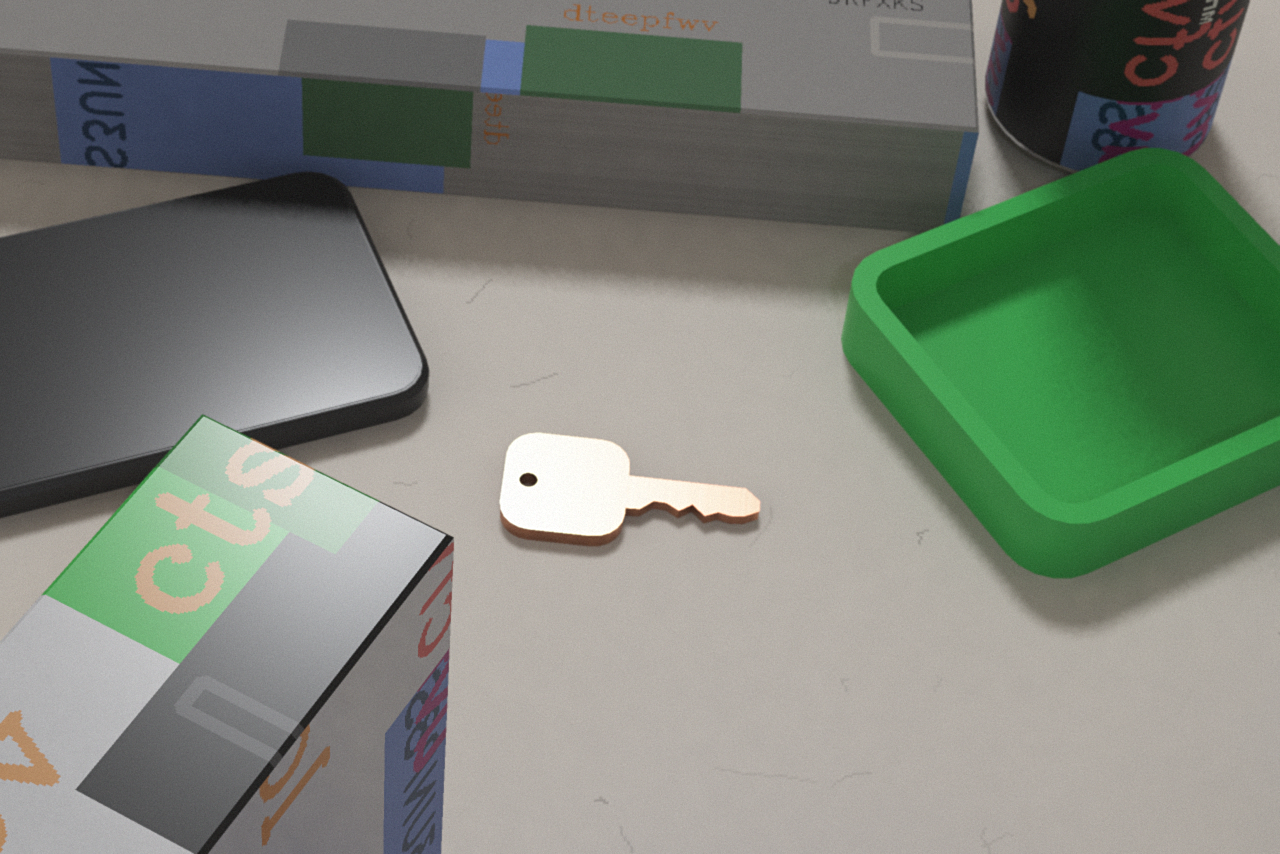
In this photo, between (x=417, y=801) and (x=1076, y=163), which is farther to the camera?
(x=1076, y=163)

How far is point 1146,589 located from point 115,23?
24.7cm

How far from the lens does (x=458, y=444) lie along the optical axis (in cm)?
59.5

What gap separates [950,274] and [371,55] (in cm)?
13.3

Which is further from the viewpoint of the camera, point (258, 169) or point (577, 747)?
point (258, 169)

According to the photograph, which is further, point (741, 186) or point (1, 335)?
point (741, 186)

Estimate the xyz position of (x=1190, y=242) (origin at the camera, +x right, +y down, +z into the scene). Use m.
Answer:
(0.122, -0.041, 0.645)

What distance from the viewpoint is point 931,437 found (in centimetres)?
59.8

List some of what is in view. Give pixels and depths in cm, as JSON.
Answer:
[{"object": "key", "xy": [598, 492], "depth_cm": 58.5}]

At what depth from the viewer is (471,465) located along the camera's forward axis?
0.59 metres

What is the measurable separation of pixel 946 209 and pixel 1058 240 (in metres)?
0.03

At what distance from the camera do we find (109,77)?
61.8cm

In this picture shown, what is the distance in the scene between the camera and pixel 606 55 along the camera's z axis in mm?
626

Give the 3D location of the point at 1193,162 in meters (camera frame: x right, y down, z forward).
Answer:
(0.122, -0.058, 0.640)

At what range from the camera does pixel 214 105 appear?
0.62 m

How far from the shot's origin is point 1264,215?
0.66 meters

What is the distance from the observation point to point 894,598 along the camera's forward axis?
0.58 metres

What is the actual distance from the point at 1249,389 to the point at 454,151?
17.8 cm
